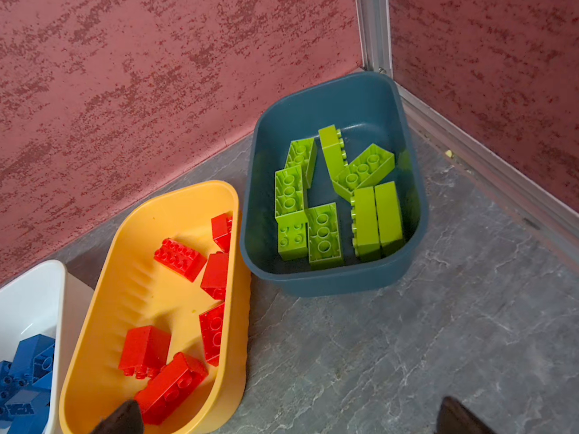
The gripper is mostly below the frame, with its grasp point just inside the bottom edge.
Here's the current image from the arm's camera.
Counting only the direction the gripper points, the blue brick at pixel (1, 387) is ahead of the jaw tips by 184 millimetres.
With respect to the fingers, the blue brick at pixel (1, 387) is located on the left.
